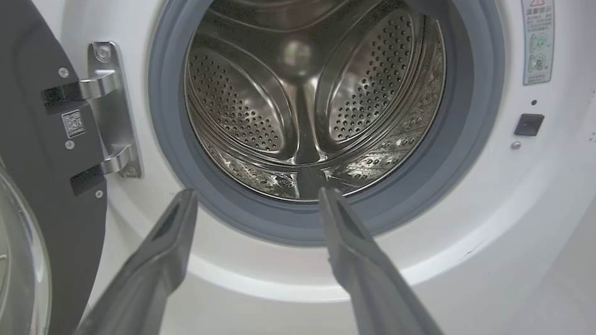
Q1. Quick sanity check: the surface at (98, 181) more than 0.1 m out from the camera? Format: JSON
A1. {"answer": true}

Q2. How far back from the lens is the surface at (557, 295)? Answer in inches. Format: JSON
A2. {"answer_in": 29.9}

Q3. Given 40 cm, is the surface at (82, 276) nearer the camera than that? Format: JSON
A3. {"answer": true}

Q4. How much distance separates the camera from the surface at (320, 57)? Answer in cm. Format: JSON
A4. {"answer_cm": 66.0}

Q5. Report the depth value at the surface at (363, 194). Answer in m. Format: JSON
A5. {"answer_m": 0.443}

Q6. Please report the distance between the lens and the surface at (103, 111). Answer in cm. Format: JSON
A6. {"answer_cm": 29.3}

